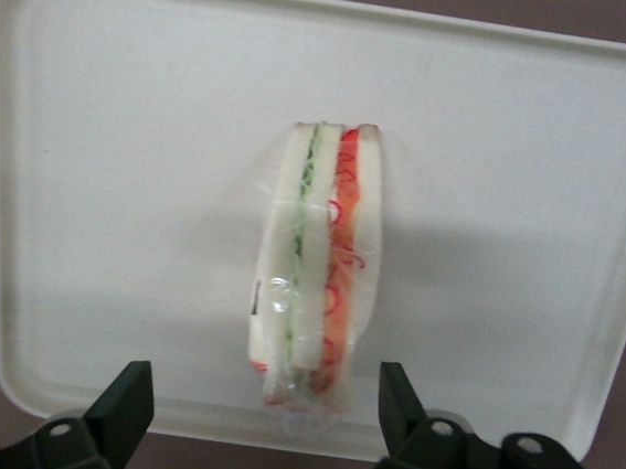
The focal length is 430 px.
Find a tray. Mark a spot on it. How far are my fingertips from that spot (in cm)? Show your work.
Where the fingertips would meet: pixel (269, 372), depth: about 16.3 cm
Tray: pixel (109, 185), depth: about 25.0 cm
Forward = object depth - fingertip depth = 25.0 - 16.3 = 8.7 cm
Right of the fingertips: about -10.0 cm
Down from the fingertips: about -8.1 cm
Total distance = sqrt(forward^2 + right^2 + down^2) = sqrt(8.7^2 + (-10.0)^2 + (-8.1)^2) = 15.5 cm
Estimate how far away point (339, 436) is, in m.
0.287
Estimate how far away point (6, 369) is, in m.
0.275
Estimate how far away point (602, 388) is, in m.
0.274
